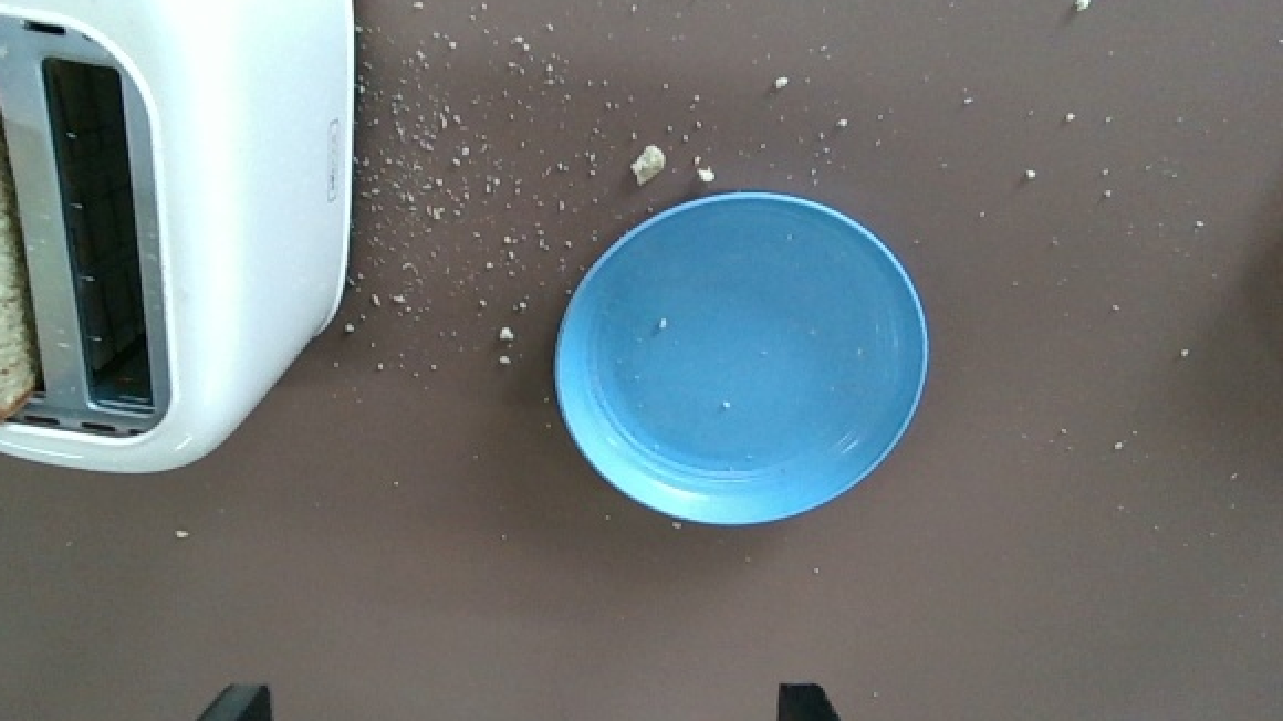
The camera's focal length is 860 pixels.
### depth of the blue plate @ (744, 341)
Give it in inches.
18.6 in

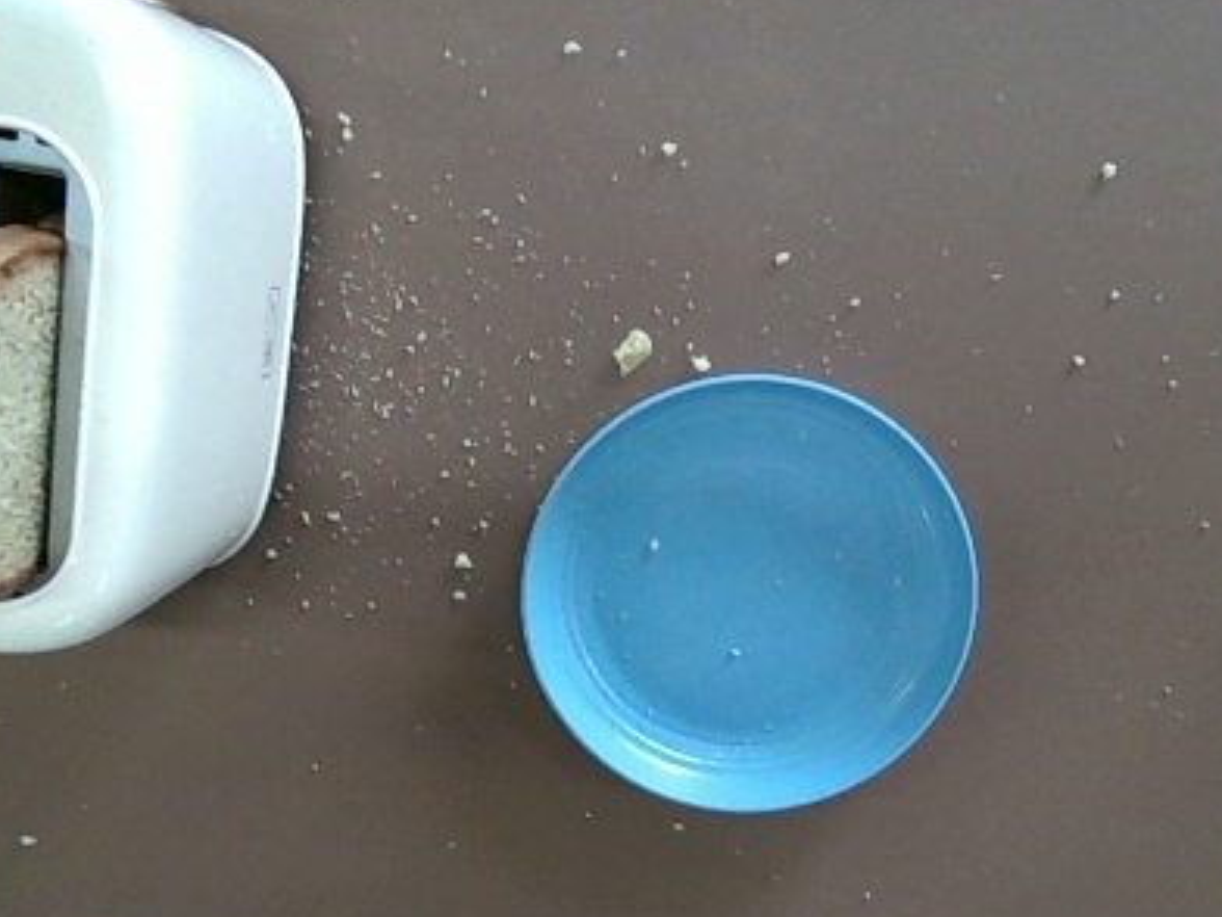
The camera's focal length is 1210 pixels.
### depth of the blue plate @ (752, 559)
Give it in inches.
21.3 in

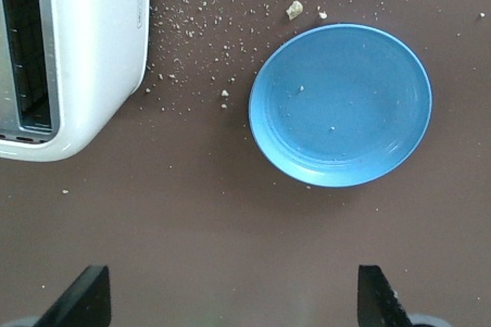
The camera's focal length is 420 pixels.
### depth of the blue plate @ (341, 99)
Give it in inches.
18.6 in

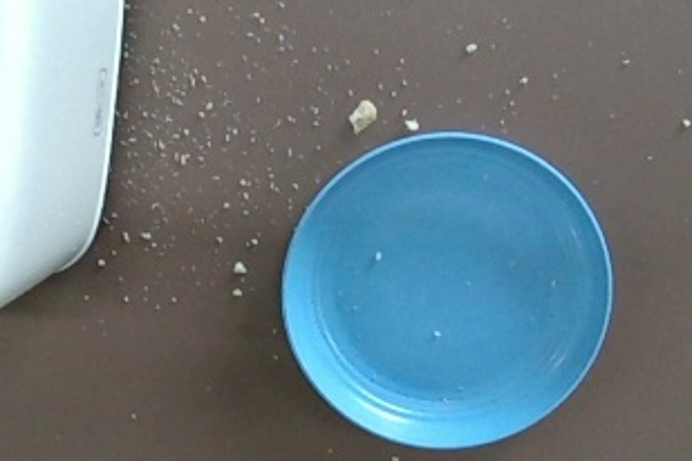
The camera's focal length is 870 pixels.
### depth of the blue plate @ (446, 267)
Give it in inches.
21.2 in

